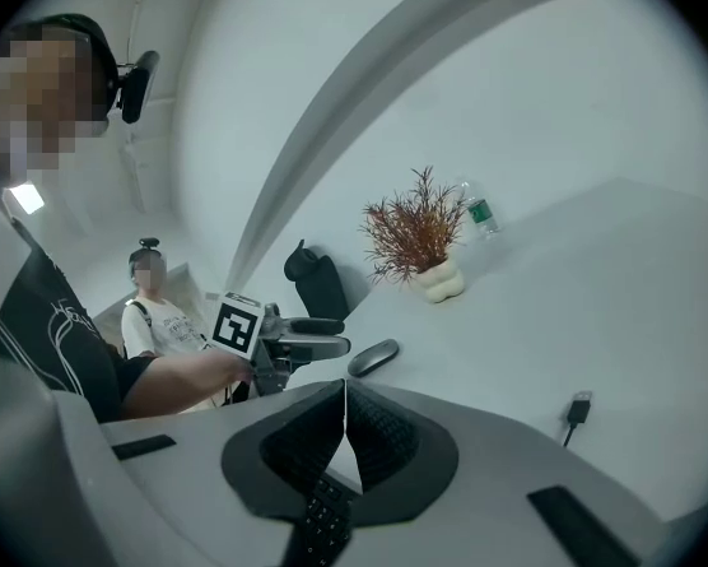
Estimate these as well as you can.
- the mouse located at (373,357) depth value: 34.7 cm.
- depth difference (pixel (399,130) farther than pixel (509,278)): 26.6 cm.
- distance between pixel (399,130) and the mouse located at (373,357): 73.4 cm.
- measured distance pixel (502,156) to pixel (467,303): 50.7 cm.
